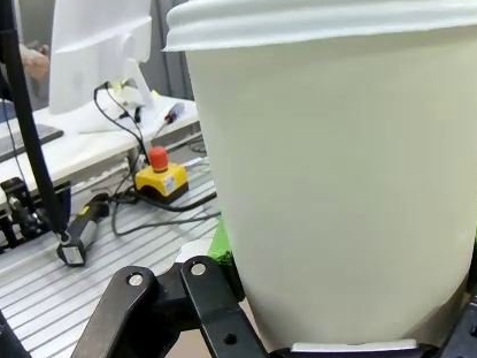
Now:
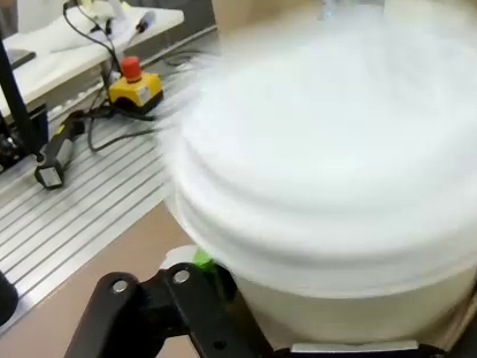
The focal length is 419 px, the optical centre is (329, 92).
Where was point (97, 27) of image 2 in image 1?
[125, 113]
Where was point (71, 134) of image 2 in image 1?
[96, 216]
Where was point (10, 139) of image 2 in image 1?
[35, 215]
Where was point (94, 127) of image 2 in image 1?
[119, 211]
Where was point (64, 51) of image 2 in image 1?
[93, 134]
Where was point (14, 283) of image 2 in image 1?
[29, 351]
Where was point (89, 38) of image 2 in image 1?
[117, 124]
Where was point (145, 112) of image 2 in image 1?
[169, 202]
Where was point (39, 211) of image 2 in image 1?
[59, 286]
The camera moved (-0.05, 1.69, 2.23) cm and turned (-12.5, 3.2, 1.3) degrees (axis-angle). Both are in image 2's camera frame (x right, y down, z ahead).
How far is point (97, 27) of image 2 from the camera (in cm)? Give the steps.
Same point in image 1: (125, 113)
Lens distortion: too large to triangulate
Depth by eye ≈ 88.7 cm
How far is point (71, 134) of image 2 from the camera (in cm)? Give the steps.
Same point in image 1: (96, 216)
Lens distortion: too large to triangulate
Depth by eye ≈ 68.4 cm
